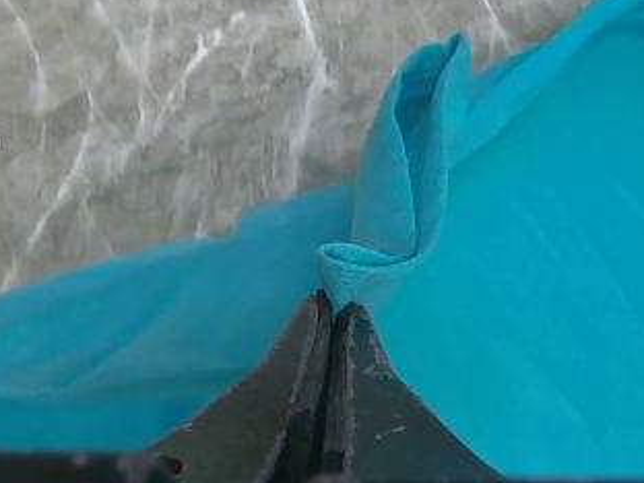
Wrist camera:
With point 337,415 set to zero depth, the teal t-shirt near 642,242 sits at 13.6 in.
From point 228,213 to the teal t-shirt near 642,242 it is 9.3 in.
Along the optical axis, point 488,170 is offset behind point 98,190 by 2.9 in.
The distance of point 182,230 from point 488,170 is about 6.2 in.
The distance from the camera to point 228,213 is 13.5 in.
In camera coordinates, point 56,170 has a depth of 12.5 in.
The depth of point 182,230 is 13.2 in.
